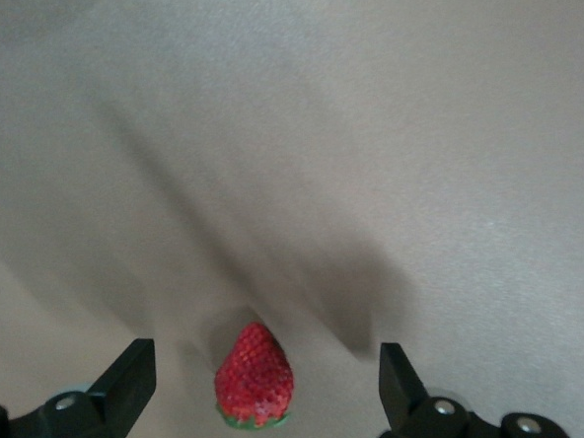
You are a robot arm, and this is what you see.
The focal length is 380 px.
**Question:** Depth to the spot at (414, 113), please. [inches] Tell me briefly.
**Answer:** The depth of the spot at (414, 113) is 5.6 in.

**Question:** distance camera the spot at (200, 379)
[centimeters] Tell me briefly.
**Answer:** The camera sees the spot at (200, 379) at a depth of 16.7 cm.

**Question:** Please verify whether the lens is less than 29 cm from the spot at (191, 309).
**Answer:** Yes.

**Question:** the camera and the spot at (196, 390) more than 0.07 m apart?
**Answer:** Yes.

